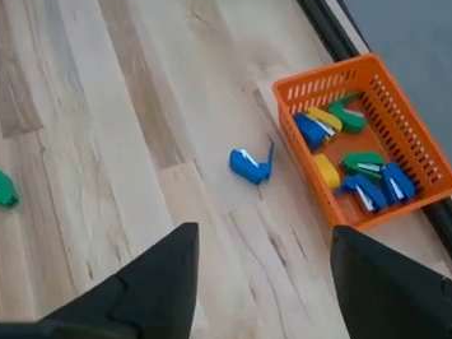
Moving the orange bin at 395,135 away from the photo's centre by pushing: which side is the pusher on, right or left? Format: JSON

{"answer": "left"}

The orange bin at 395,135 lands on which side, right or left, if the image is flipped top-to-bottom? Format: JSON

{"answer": "right"}

